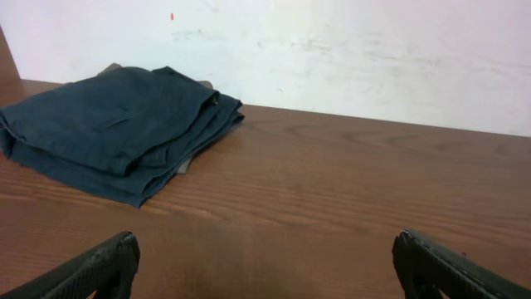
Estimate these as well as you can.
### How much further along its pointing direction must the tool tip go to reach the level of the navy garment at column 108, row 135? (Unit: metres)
About 0.270 m along the axis.

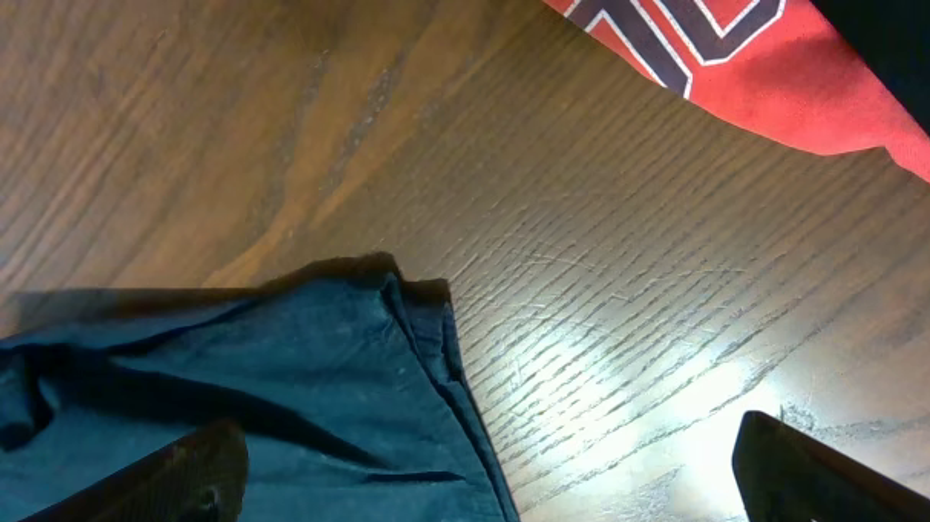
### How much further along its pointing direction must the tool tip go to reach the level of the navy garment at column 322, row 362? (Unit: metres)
About 0.113 m along the axis.

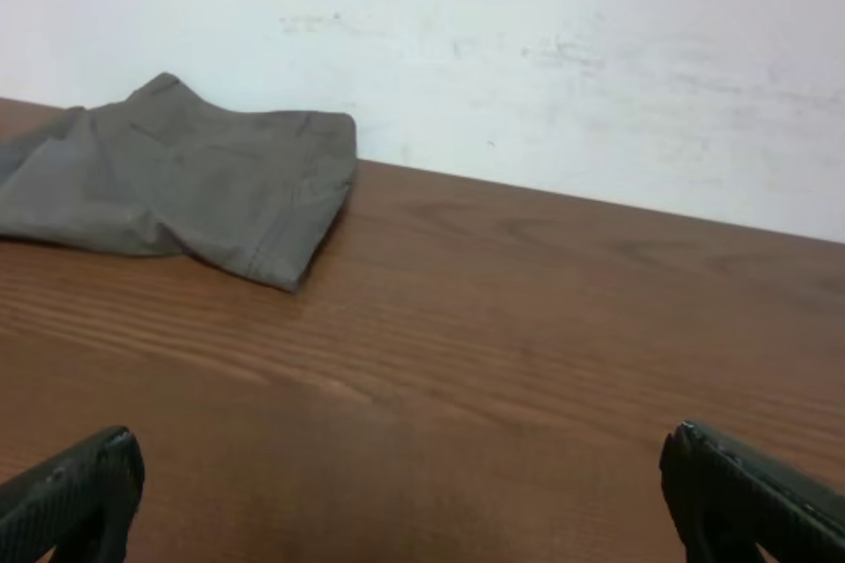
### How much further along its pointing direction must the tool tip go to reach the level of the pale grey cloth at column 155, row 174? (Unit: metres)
About 0.377 m along the axis.

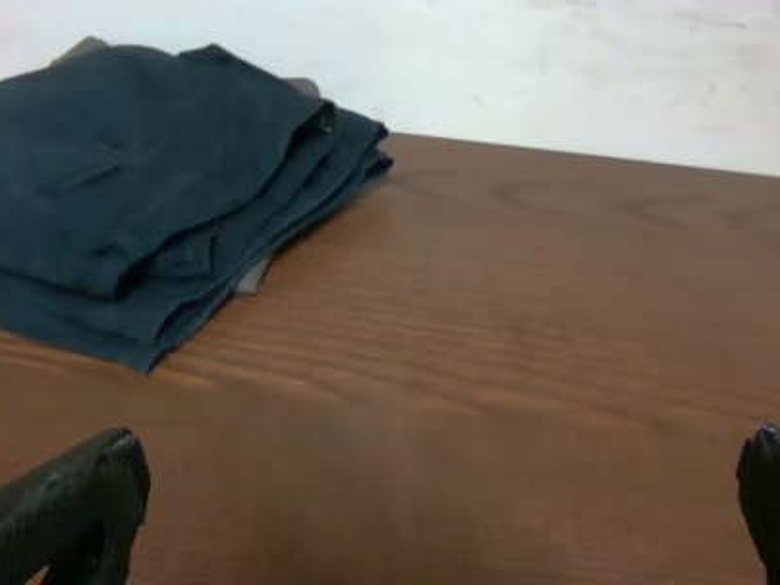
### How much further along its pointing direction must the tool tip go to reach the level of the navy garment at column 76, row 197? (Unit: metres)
About 0.277 m along the axis.

